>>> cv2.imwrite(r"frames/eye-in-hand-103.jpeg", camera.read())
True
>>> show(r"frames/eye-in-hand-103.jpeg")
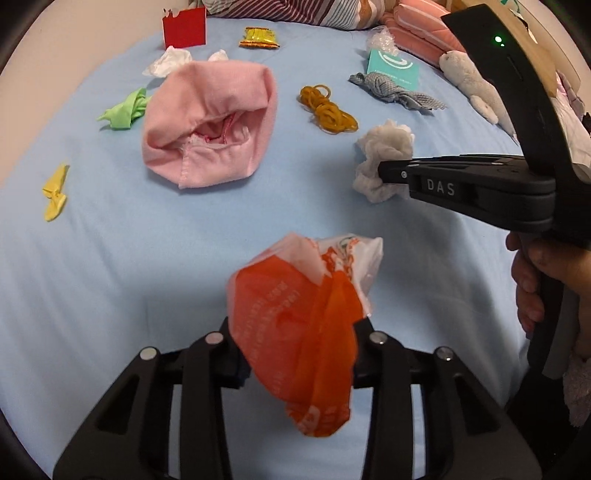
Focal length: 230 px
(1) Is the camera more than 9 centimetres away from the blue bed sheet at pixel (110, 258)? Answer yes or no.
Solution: Yes
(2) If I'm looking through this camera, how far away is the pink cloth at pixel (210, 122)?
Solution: 13 centimetres
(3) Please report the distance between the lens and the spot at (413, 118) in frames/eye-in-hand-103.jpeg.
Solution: 23 centimetres
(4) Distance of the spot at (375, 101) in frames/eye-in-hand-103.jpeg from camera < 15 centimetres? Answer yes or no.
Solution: No
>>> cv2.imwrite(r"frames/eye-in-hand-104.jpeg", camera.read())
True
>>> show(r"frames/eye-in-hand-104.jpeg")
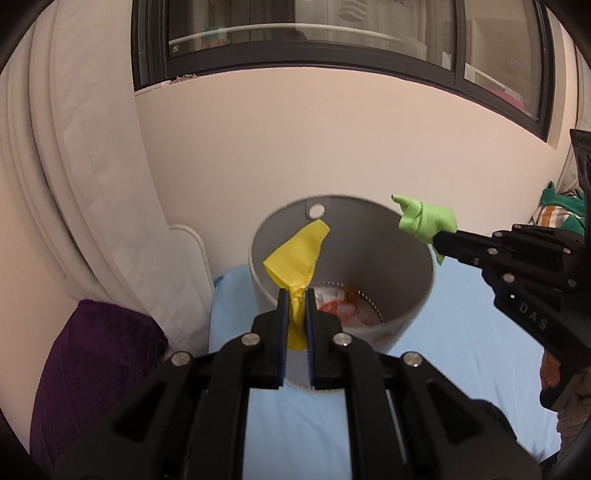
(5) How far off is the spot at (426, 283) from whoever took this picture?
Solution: 22 centimetres
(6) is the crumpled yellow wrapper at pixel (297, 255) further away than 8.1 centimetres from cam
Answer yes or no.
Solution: Yes
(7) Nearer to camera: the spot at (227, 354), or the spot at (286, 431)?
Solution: The spot at (227, 354)
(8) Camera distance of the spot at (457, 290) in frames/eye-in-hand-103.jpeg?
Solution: 14 centimetres
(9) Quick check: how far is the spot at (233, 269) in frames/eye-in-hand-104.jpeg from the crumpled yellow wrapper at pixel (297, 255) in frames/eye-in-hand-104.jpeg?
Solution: 50 centimetres
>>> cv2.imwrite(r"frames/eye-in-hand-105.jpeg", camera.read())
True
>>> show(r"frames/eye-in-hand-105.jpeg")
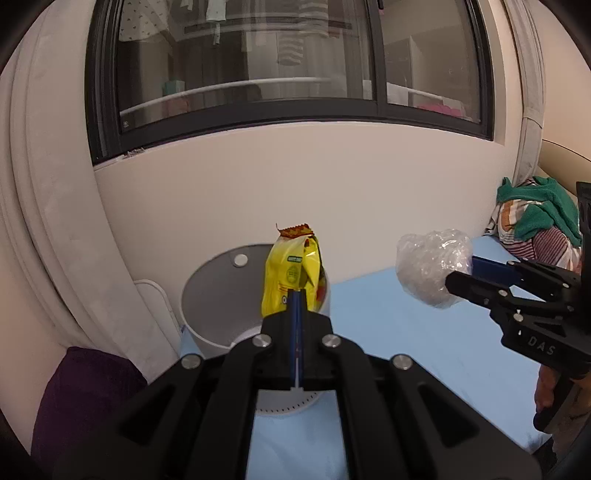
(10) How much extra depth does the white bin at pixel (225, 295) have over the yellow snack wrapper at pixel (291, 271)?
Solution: 25 centimetres
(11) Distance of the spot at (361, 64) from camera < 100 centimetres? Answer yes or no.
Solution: Yes
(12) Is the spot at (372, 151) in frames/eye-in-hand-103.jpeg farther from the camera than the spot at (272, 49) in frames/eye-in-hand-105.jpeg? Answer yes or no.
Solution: No
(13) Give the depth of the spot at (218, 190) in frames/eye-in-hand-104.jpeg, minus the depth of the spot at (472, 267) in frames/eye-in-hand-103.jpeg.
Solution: 30 centimetres
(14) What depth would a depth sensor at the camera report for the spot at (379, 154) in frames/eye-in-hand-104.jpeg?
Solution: 45 centimetres
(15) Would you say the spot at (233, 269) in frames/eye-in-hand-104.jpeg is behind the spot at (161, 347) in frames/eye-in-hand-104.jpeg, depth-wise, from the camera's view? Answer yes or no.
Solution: Yes
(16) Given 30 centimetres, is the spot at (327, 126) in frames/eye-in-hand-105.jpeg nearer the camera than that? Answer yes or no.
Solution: No
